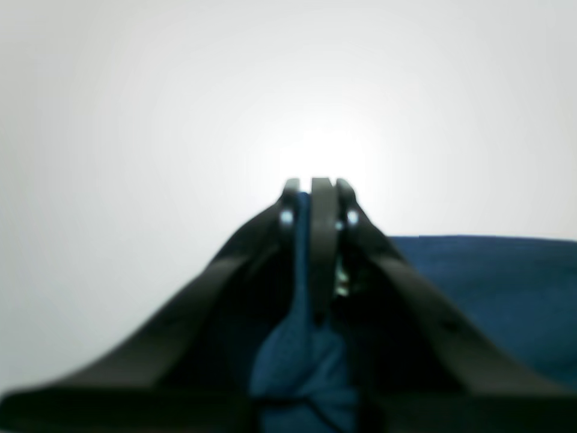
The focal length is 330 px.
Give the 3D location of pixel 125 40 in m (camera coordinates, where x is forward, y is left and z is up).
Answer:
(0.186, 0.089, 0.097)

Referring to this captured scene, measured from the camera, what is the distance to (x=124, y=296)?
132mm

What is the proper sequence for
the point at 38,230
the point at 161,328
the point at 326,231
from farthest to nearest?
the point at 38,230
the point at 326,231
the point at 161,328

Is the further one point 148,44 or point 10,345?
point 148,44

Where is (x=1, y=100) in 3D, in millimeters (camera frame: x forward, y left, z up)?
(176, 147, 59)

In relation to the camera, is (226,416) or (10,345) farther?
(10,345)

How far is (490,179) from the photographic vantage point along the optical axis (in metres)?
0.139

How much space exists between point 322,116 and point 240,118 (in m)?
0.040

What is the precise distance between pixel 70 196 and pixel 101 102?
52 millimetres

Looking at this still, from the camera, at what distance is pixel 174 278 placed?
133 millimetres

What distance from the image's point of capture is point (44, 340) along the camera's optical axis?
0.127m

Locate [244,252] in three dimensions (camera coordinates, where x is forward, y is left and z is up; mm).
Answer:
(87, 11, -10)

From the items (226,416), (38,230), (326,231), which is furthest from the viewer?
(38,230)

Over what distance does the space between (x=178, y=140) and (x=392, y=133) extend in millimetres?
101

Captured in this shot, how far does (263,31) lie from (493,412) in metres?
0.196

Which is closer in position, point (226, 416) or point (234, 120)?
point (226, 416)

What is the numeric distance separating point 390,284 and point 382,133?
9.8 cm

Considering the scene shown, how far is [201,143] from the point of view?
0.157m

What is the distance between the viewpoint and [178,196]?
14.7cm

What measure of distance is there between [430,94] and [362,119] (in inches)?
1.49

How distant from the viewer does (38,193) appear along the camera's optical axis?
0.498 ft

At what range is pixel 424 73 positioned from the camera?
0.165 metres

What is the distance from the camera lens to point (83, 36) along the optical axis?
0.190 metres
